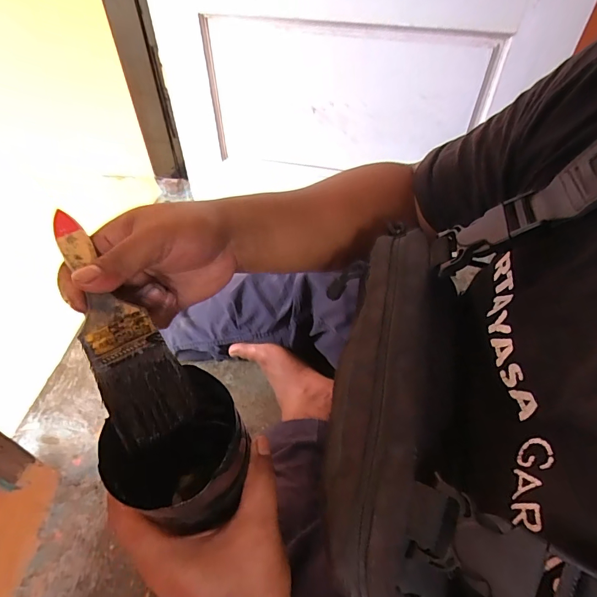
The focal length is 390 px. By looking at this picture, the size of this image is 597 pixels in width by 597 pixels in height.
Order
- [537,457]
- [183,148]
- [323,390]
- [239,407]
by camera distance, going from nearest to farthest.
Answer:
[537,457], [323,390], [239,407], [183,148]

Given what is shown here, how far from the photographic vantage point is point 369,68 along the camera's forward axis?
0.668m

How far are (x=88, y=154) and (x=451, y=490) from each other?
123.4cm

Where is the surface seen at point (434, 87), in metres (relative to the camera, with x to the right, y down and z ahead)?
(0.236, -0.366, 0.675)

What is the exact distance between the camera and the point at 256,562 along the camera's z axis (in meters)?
0.242

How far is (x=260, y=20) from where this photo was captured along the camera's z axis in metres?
0.664

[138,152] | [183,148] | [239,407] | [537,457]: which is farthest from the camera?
[138,152]

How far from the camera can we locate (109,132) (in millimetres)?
1023

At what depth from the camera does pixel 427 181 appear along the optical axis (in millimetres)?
351

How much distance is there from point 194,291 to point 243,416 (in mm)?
388

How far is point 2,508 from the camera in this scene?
46.0 cm

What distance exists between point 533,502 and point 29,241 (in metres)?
1.450

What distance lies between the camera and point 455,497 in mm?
175

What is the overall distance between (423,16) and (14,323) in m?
1.435

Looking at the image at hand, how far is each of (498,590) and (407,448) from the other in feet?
0.214

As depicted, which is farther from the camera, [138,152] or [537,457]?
[138,152]

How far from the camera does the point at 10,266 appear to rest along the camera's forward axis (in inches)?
50.42

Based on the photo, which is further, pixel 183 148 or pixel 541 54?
pixel 183 148

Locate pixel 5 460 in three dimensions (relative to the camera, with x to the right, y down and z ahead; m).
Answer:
(-0.347, 0.192, 0.462)

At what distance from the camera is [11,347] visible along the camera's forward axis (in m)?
1.326

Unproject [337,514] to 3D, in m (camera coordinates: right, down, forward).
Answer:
(0.020, 0.110, 0.197)

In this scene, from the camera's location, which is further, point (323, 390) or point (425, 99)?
point (425, 99)

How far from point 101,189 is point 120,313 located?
1.115m
